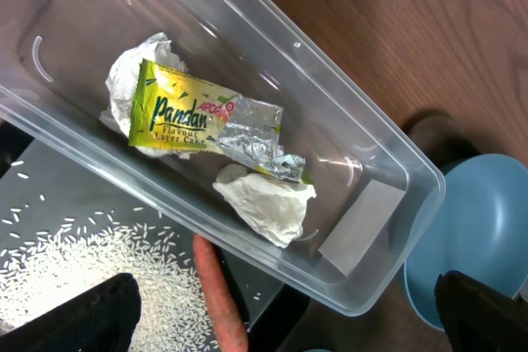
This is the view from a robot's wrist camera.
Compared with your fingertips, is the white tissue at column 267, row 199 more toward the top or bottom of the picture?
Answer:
Top
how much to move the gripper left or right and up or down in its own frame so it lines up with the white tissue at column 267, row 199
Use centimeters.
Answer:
Left 1.5 centimeters; down 6.0 centimeters
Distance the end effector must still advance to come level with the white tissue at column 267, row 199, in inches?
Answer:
6.2 inches
